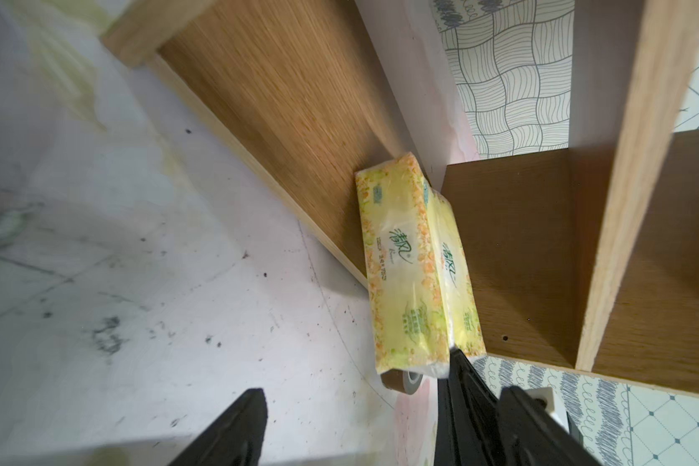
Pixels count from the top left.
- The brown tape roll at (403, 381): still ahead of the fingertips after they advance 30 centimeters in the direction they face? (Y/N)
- N.
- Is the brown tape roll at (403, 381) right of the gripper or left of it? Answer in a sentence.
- Measured against the claw, the brown tape roll at (403, 381) lies right.
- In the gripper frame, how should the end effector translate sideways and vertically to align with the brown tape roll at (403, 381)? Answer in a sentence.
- It's 2.0 centimeters right and 14.3 centimeters down in the gripper's frame.
